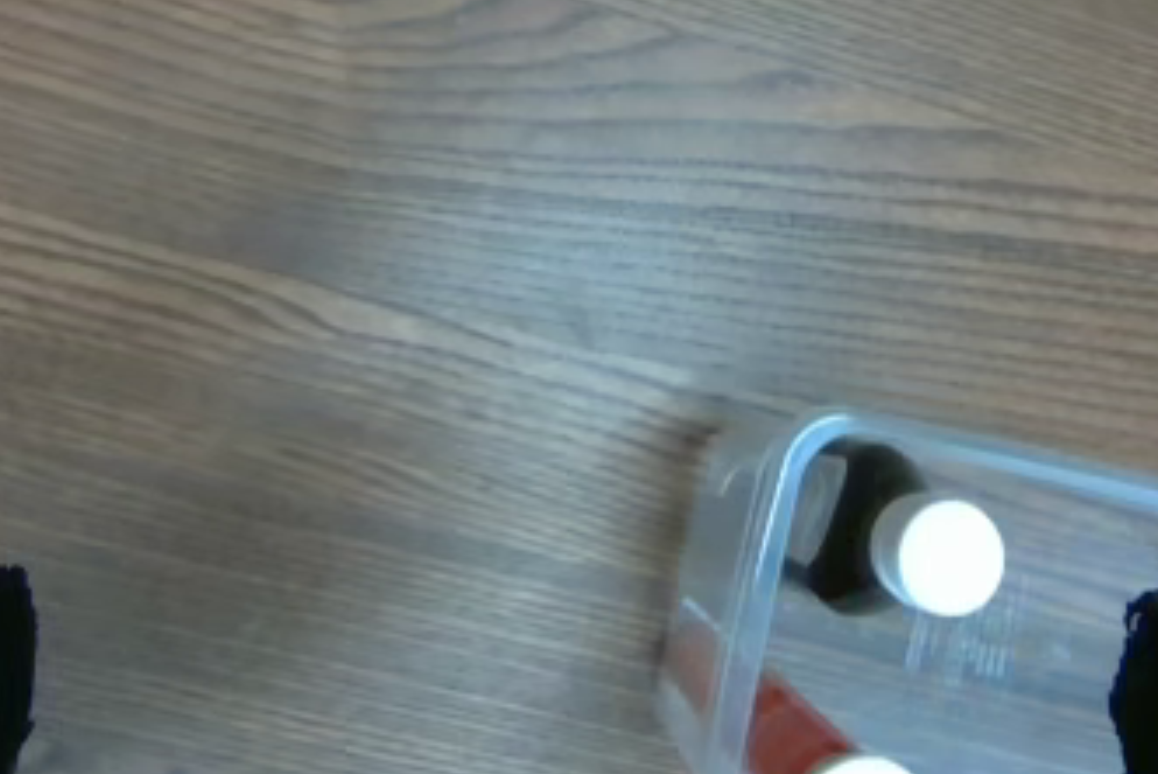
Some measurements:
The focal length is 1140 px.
* **the white cap at (935,541) width estimate:** 33 mm
* **range to the white cap at (935,541):** 297 mm
